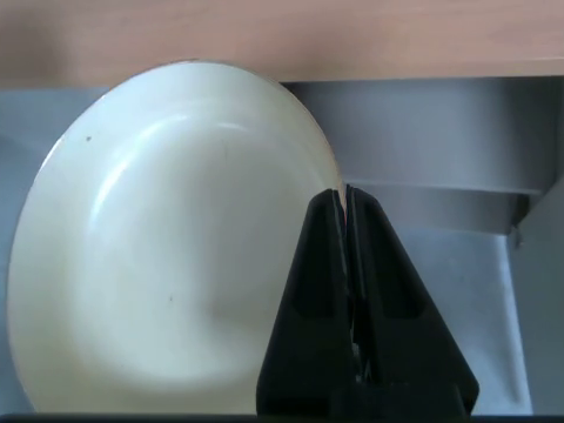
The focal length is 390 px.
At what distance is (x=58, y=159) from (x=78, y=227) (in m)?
0.030

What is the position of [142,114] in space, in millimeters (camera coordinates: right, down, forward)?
(-60, -42, 172)

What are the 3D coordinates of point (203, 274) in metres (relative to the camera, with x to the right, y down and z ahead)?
(-0.033, 0.027, 0.167)

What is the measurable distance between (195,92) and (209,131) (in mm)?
17

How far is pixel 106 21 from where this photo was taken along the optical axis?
14.01 inches

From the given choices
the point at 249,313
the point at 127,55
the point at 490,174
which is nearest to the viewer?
the point at 249,313

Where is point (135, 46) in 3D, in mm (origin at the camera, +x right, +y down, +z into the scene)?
(-122, -139, 333)

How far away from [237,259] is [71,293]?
2.84 inches

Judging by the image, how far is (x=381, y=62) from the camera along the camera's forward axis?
25.3 centimetres

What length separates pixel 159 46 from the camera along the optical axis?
1.064 feet

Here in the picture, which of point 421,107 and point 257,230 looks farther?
point 421,107

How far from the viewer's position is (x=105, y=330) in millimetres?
167

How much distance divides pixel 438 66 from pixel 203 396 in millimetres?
228

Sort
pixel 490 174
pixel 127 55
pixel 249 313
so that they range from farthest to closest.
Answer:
pixel 490 174
pixel 127 55
pixel 249 313

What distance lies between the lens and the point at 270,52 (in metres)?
0.285

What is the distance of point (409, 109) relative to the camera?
0.613 m

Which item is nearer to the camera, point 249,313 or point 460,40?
point 249,313

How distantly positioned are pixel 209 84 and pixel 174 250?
72 mm

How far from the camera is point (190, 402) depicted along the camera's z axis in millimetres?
154

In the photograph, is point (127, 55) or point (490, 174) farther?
point (490, 174)

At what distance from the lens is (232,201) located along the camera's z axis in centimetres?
16.6

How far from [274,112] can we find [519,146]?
0.524 meters

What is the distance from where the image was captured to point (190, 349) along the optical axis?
16.2 cm
